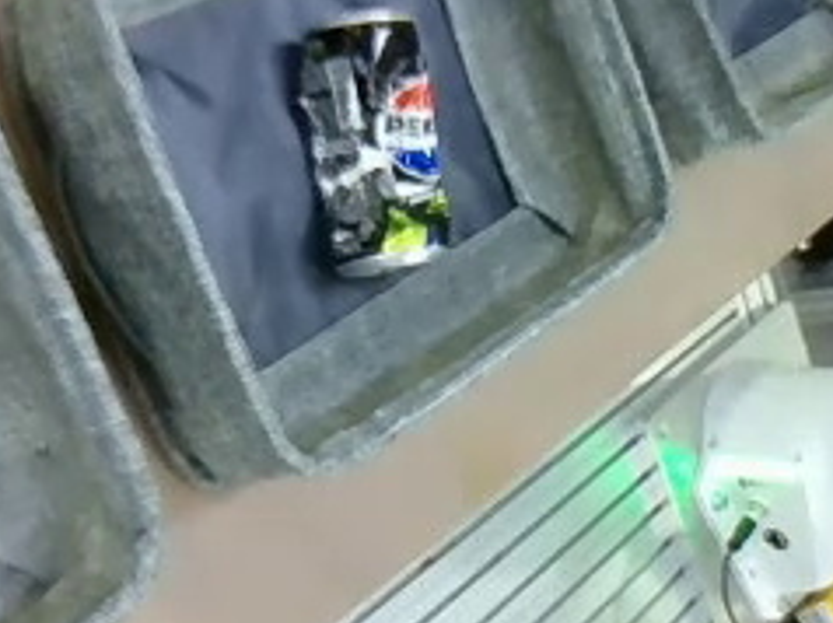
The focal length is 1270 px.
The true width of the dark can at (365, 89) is 57 mm.
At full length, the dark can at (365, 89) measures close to 113 mm.
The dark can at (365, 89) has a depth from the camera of 540 mm.
